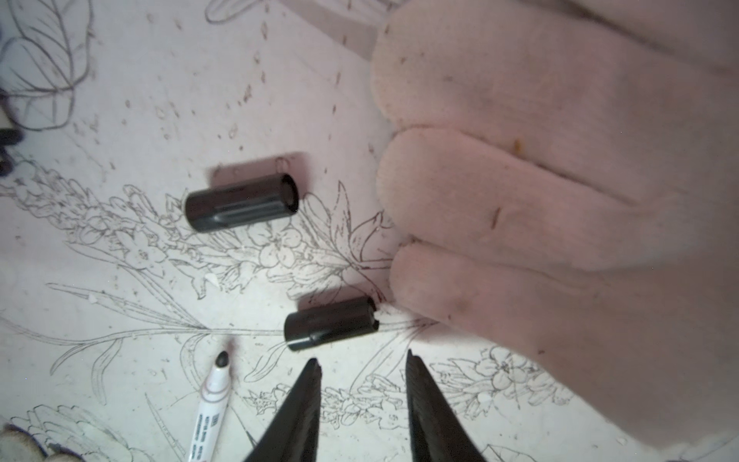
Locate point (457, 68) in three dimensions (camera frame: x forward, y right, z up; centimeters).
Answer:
(6.7, 2.5, 3.8)

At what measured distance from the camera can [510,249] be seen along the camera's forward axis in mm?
74

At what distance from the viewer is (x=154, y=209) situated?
10.0 centimetres

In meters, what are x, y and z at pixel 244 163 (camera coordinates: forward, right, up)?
(0.088, -0.039, 0.019)

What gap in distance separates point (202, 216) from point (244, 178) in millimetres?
18

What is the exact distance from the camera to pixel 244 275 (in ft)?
0.345

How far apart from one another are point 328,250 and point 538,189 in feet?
0.218

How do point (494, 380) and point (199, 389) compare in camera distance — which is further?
point (199, 389)

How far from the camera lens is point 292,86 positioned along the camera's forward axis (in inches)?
3.02

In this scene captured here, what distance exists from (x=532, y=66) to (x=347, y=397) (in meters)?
0.137

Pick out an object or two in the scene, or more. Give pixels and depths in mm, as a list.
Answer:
- white glove [560, 200]: 67 mm

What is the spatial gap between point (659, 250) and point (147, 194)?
15.8cm

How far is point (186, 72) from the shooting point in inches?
3.13

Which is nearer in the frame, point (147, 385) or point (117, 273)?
point (117, 273)

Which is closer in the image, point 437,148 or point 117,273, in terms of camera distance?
point 437,148

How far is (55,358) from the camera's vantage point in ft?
0.484

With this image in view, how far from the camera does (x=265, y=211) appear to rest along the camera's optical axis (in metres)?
0.082

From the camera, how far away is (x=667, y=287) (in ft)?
0.205
